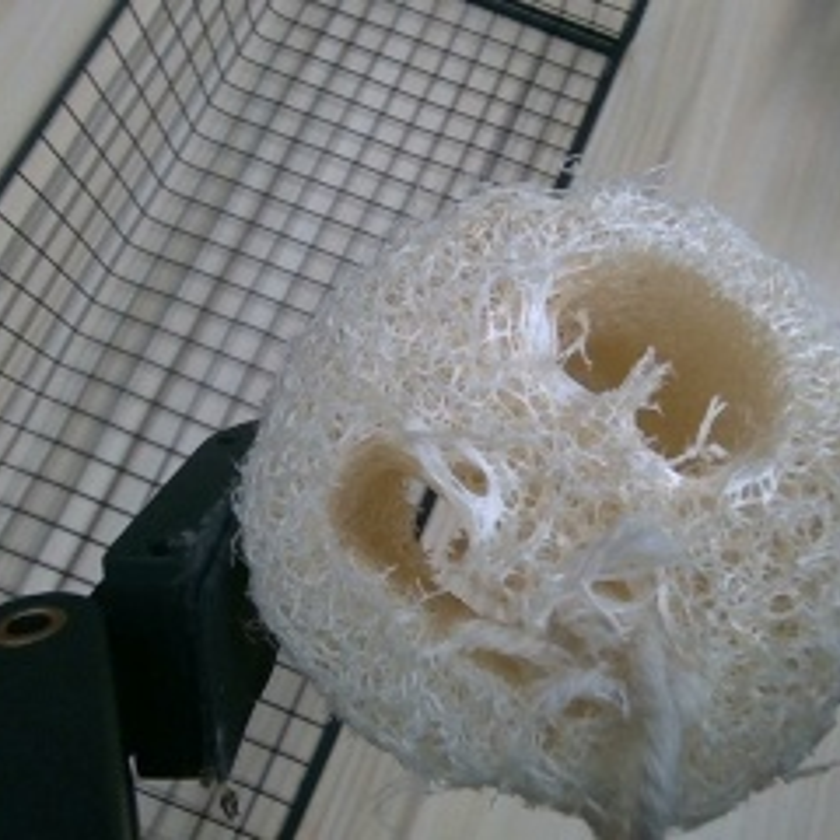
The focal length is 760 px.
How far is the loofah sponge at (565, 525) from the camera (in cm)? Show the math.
Real span ≈ 5.7 cm
Edges: (474, 786), (678, 208)
Apparent span = sqrt((678 - 474)^2 + (786 - 208)^2) = 613 px
Depth = focal length * real span / apparent span = 760 * 5.7 / 613 = 7.1 cm
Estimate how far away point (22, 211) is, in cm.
28.8
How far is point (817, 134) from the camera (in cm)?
31.9
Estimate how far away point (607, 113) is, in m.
0.315
